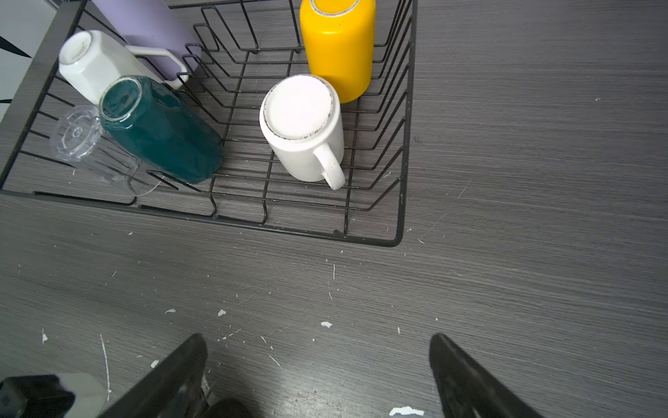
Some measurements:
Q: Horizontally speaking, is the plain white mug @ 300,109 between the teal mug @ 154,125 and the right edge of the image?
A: yes
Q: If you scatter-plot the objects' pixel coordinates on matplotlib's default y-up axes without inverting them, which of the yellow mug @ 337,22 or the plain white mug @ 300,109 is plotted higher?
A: the plain white mug
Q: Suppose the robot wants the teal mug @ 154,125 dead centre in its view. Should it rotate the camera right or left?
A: left
